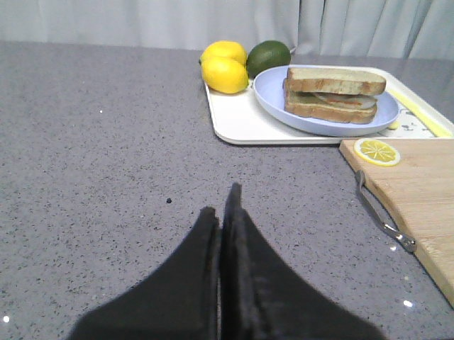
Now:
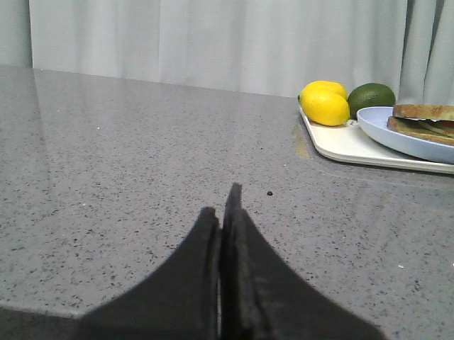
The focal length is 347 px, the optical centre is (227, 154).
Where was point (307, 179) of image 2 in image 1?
[204, 174]
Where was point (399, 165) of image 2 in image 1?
[286, 143]
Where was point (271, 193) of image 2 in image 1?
[170, 200]
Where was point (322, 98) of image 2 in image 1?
[220, 68]
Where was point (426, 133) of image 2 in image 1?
[312, 102]
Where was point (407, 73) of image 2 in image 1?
[304, 19]
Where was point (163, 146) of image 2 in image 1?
[58, 151]
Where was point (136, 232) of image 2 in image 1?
[38, 281]
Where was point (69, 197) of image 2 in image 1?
out of view
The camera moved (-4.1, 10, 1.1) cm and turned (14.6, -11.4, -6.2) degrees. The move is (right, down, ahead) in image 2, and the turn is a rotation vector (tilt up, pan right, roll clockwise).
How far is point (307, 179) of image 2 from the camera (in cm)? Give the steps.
Same point in image 1: (204, 174)
Lens distortion: small
Corrected for the turn = (204, 174) rotated by (-14.6, 11.4, 6.2) degrees = (267, 268)
Parallax in y = 268 - 179 = 89 px
Pixels from centre = 268 - 154 = 114 px
Depth = (focal length · move down - pixels from centre · move ahead) / parallax = (347 · 10 - 114 · 1.1) / 89 = (3470 - 125.4) / 89 = 3344.6 / 89 = 37.6 cm
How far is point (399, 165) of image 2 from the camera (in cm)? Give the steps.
Same point in image 1: (286, 143)
Lens distortion: small
Corrected for the turn = (286, 143) rotated by (-14.6, 11.4, 6.2) degrees = (359, 246)
Parallax in y = 246 - 165 = 81 px
Pixels from centre = 246 - 154 = 92 px
Depth = (focal length · move down - pixels from centre · move ahead) / parallax = (347 · 10 - 92 · 1.1) / 81 = (3470 - 101.2) / 81 = 3368.8 / 81 = 41.6 cm
